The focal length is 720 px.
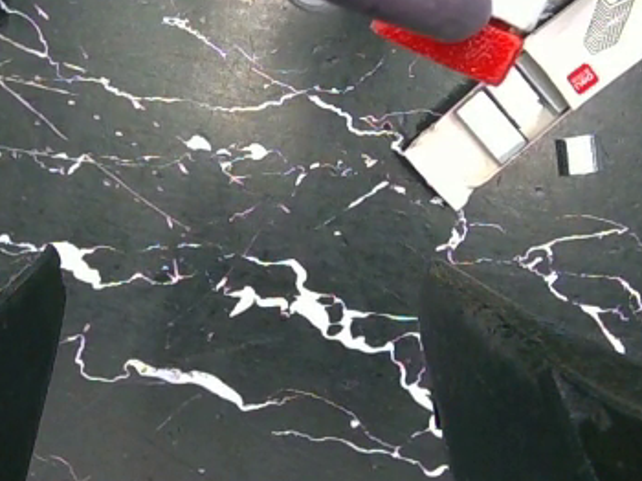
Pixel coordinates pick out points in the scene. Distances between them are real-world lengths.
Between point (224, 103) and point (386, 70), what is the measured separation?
61 millimetres

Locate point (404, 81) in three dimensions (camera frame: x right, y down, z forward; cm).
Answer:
(3.0, -5.8, 26.5)

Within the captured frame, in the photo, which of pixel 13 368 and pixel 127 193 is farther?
pixel 127 193

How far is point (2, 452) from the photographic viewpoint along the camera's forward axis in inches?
4.43

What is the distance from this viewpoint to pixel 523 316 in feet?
0.38

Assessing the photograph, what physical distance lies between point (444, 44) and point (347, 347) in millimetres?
206

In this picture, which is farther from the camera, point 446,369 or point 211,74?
point 211,74

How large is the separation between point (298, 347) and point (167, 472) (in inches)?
2.90

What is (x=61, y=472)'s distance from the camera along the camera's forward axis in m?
0.29

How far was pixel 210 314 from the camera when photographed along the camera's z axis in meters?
0.28

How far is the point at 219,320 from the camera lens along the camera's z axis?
27.9 centimetres

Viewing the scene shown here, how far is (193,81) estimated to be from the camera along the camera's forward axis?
0.26m

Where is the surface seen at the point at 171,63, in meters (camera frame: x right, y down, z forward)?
(-0.056, -0.066, 0.261)

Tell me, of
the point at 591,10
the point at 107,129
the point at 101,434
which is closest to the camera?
the point at 591,10

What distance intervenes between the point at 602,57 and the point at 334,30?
9.1 cm

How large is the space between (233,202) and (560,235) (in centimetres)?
12.2

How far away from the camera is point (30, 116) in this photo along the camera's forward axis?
26.3 cm

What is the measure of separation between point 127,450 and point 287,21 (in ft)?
0.59

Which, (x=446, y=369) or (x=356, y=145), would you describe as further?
(x=356, y=145)

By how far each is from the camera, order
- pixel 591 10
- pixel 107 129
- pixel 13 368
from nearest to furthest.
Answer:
1. pixel 13 368
2. pixel 591 10
3. pixel 107 129

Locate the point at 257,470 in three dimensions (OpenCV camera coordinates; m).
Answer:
(-0.026, 0.090, 0.290)

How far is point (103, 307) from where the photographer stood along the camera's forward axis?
0.28m

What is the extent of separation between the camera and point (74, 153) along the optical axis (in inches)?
10.48
